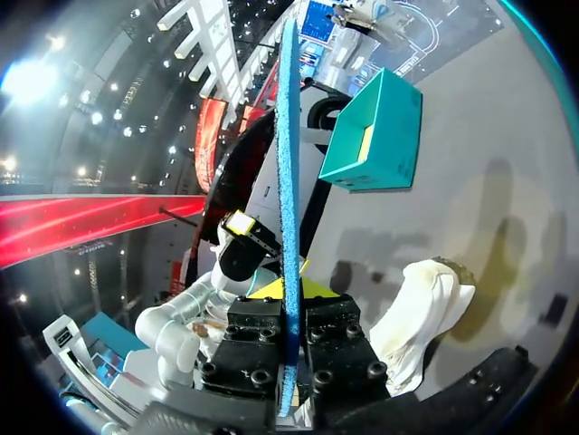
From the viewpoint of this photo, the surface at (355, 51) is four hundred one centimetres away.
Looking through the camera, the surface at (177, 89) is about four hundred sixty-seven centimetres away.
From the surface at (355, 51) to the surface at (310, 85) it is three hundred thirty-four centimetres.
